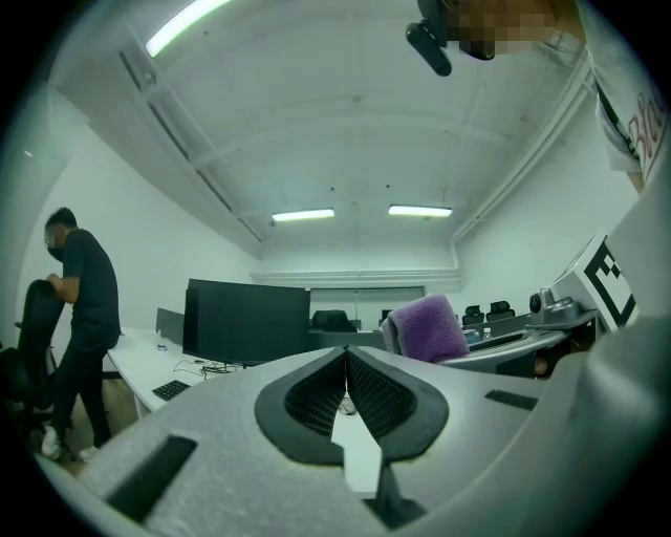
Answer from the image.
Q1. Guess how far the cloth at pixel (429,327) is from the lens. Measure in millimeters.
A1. The depth is 108 mm.

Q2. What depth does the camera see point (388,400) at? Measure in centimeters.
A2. About 6.2 cm from the camera.

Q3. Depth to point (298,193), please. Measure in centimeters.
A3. 301.5 cm.

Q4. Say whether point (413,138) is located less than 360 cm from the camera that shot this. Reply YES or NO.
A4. YES

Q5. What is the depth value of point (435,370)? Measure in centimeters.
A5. Roughly 6.4 cm.

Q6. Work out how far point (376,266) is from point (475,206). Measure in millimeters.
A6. ~2620 mm

